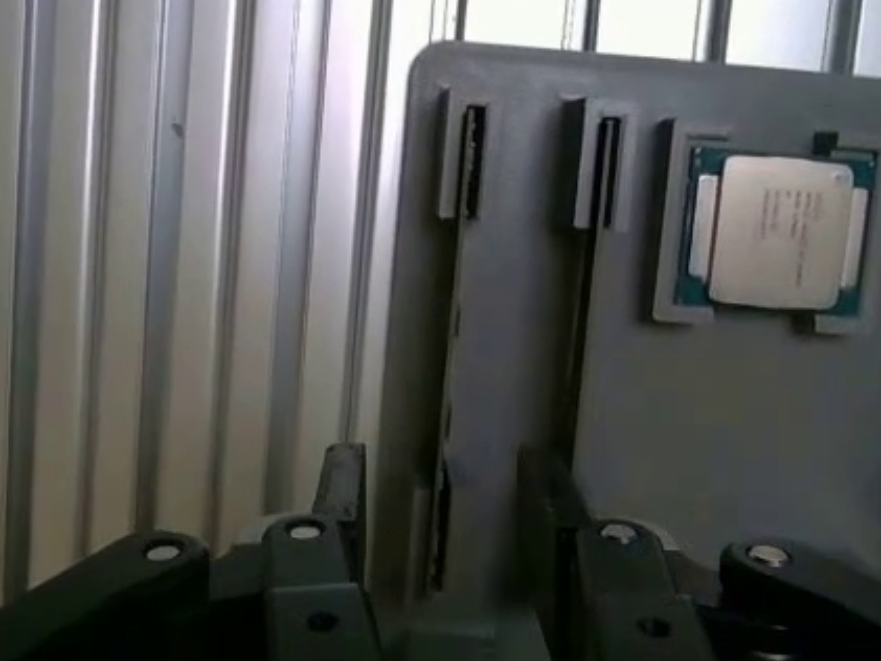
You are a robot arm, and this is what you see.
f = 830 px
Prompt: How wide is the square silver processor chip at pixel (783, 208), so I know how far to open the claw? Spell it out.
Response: Four centimetres

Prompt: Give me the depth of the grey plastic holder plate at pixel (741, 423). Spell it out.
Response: Twenty-five centimetres

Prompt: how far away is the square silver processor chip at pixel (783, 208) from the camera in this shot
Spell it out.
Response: Twenty-three centimetres

